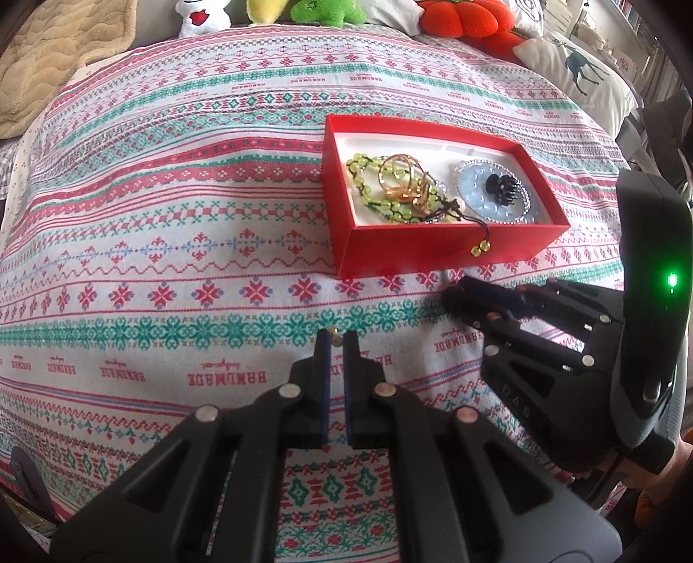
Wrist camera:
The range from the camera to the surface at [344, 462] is 11.3 centimetres.
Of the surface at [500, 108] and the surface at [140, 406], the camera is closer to the surface at [140, 406].
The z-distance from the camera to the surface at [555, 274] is 18.5 centimetres.
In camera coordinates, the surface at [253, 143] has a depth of 18.9 centimetres.
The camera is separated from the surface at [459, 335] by 15.5 centimetres.
